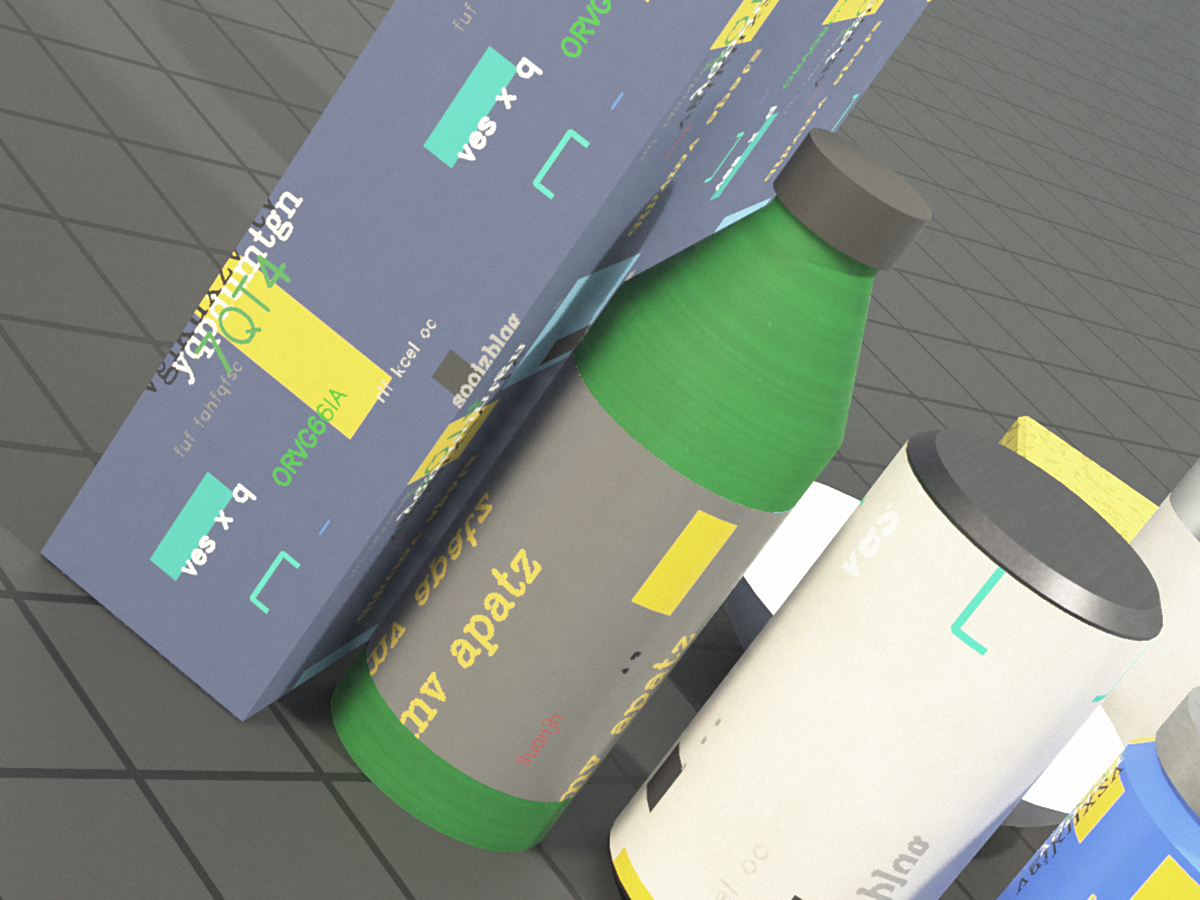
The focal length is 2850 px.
* **the spot at pixel x=759, y=595 vs the can @ x=898, y=691 farther:** the spot at pixel x=759, y=595
* **the can @ x=898, y=691–the bottle @ x=626, y=507 distance:** 3 inches
* **the bottle @ x=626, y=507 camera depth:** 22 inches
* **depth order the spot at pixel x=953, y=501 vs the spot at pixel x=878, y=463 - farther:** the spot at pixel x=878, y=463
* **estimated depth of the spot at pixel x=226, y=311:** 22 inches
* **depth at the spot at pixel x=150, y=271:** 29 inches
* **the spot at pixel x=317, y=456 observed depth:** 22 inches
* **the spot at pixel x=317, y=456 distance from the spot at pixel x=878, y=463:** 17 inches
